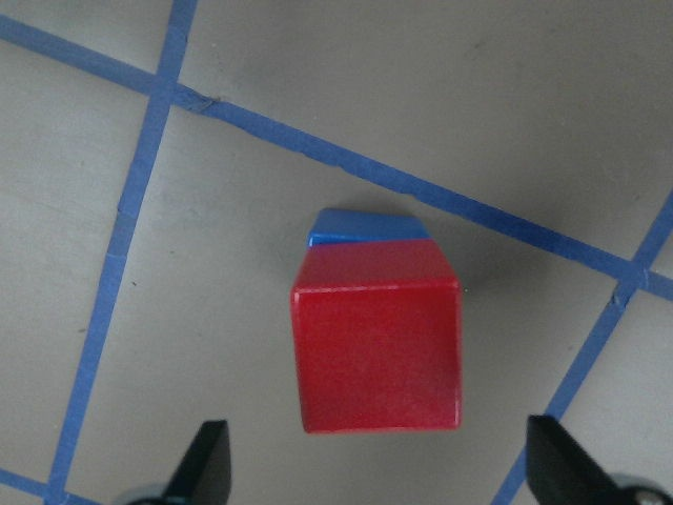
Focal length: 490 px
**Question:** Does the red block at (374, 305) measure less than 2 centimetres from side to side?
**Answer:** No

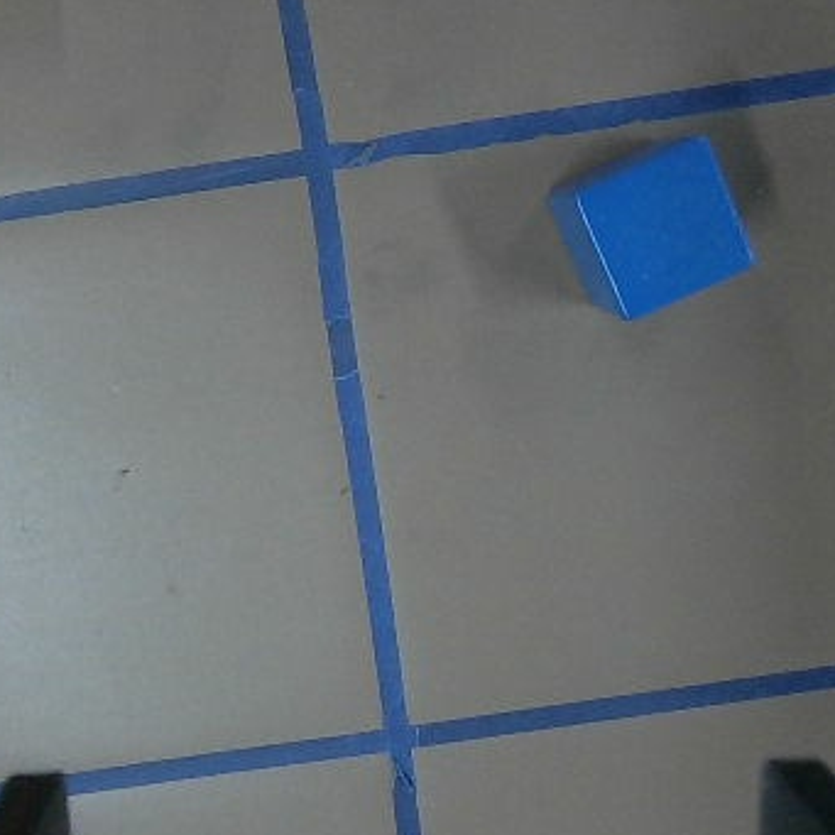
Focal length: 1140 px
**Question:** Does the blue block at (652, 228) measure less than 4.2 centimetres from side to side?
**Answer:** No

